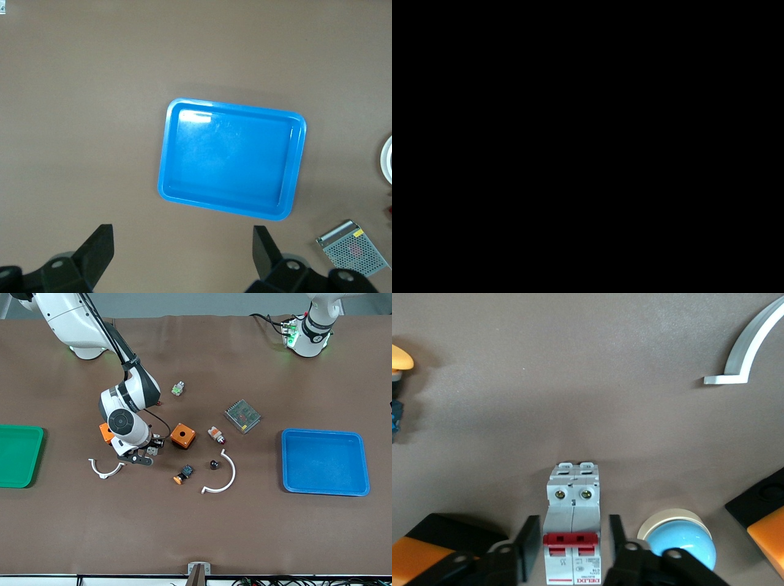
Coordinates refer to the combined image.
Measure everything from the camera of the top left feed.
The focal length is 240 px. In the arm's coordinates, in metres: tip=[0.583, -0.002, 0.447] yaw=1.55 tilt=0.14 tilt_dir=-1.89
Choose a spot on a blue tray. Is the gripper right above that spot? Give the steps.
Blue tray: at (168, 153)
Where the gripper would land: (217, 164)
Gap right in the picture ≈ -0.123 m
Gap up in the picture ≈ 0.030 m
Picture right, in the arm's axes = (cos(yaw), sin(yaw)) = (cos(1.55), sin(1.55)) = (0.021, 1.000)
Picture up, in the arm's axes = (-sin(yaw), cos(yaw)) = (-1.000, 0.021)
Move = gap right · picture right + gap up · picture up = -0.123 · (0.021, 1.000) + 0.030 · (-1.000, 0.021) = (-0.033, -0.122) m
Goal = tip + move = (0.583, -0.002) + (-0.033, -0.122) = (0.550, -0.124) m
Length of the move = √((-0.033)² + (-0.122)²) = 0.126 m
Lined up (within 0.02 m)? 0.126 ≥ 0.02, so no
